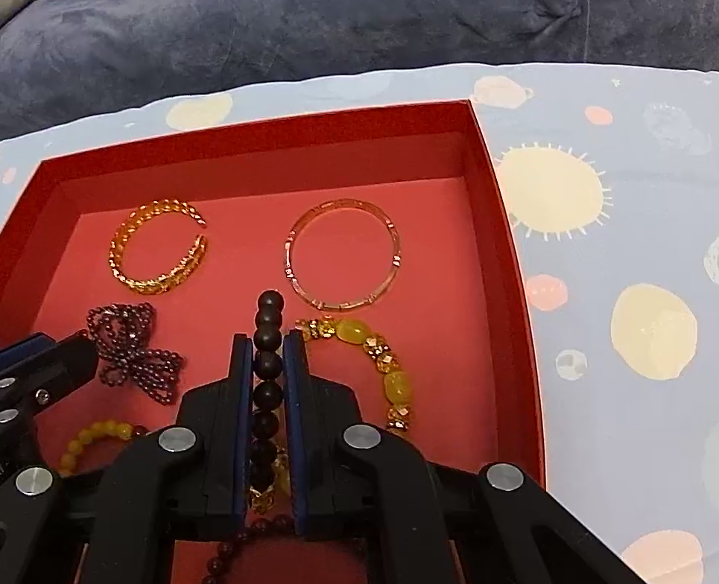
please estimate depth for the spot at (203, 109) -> 30.1 cm
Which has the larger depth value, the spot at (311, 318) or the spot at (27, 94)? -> the spot at (27, 94)
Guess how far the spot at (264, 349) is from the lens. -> 12.4 cm
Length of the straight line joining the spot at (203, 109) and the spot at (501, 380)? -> 26.9 cm
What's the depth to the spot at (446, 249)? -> 21.0 cm
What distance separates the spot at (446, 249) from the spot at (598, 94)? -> 16.9 cm
